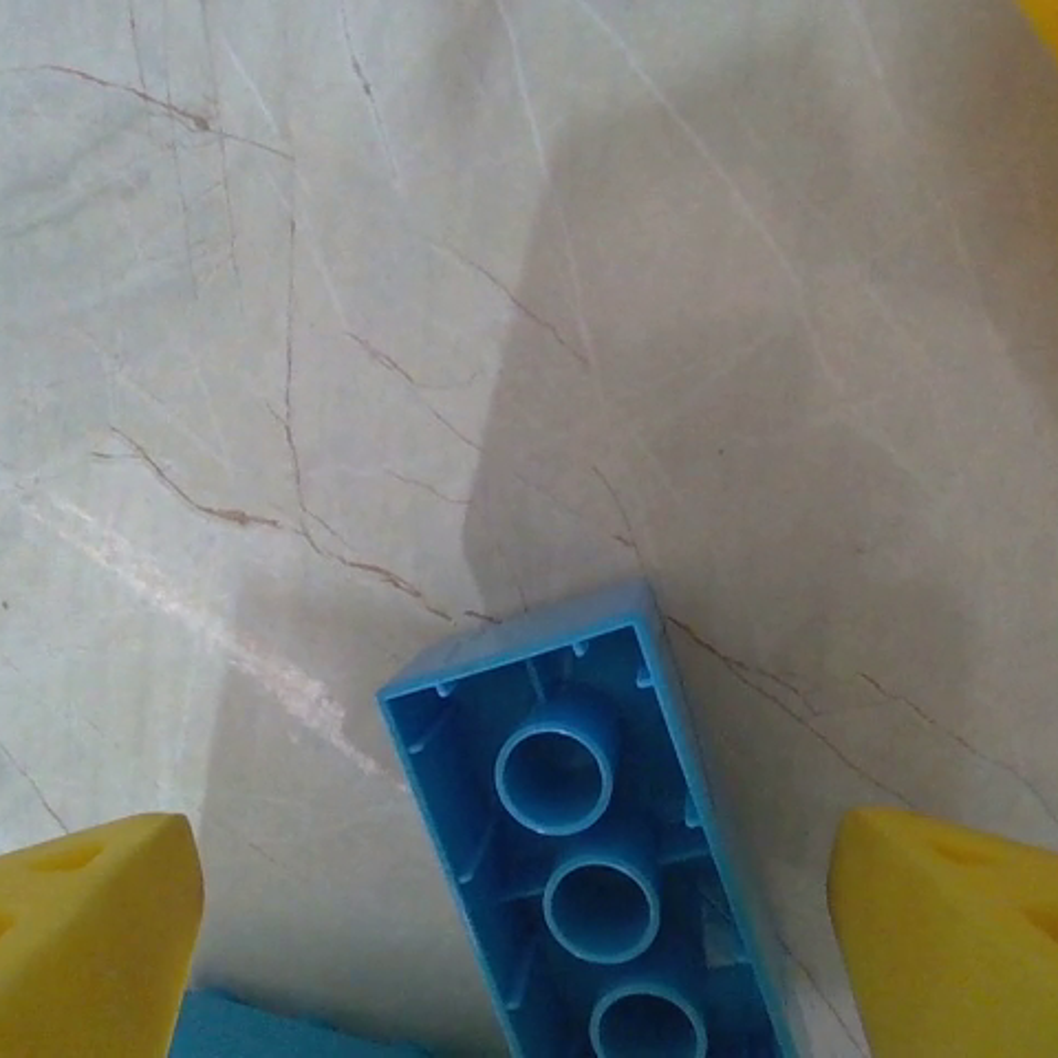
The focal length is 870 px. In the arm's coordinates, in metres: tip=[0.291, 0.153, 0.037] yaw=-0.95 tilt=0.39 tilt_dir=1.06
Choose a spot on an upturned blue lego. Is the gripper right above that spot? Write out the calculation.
Upturned blue lego: at (587, 882)
Going straight down, the gripper lands at: (523, 828)
Offset right in the image ≈ 0.007 m
Offset up in the image ≈ -0.010 m
Image right, in the arm's axes = (cos(yaw), sin(yaw)) = (cos(-0.95), sin(-0.95)) = (0.582, -0.813)
Image up, in the arm's axes = (-sin(yaw), cos(yaw)) = (0.813, 0.582)
Move = offset right * image right + offset up * image up = 0.007 * (0.582, -0.813) + (-0.010) * (0.813, 0.582) = (-0.004, -0.012) m
New position = tip + move = (0.291, 0.153) + (-0.004, -0.012) = (0.287, 0.141) m
Length of the move = sqrt((-0.004)^2 + (-0.012)^2) = 0.013 m
Lined up (within 0.02 m)? 0.013 < 0.02, so yes
